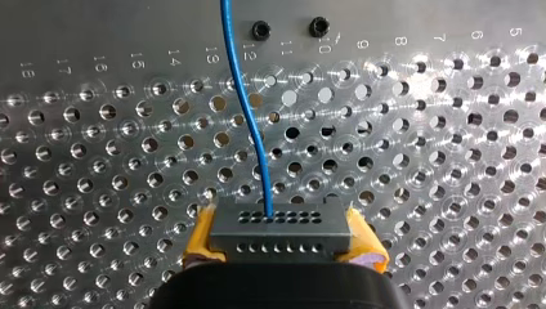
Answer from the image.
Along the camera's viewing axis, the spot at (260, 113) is 214 mm out.
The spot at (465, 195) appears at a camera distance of 224 mm.
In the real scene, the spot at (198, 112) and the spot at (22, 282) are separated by 151 mm, point to point.
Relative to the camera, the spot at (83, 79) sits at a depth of 210 mm.
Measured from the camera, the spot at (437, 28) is 204 mm away.
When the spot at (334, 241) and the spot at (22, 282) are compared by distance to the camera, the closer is the spot at (334, 241).
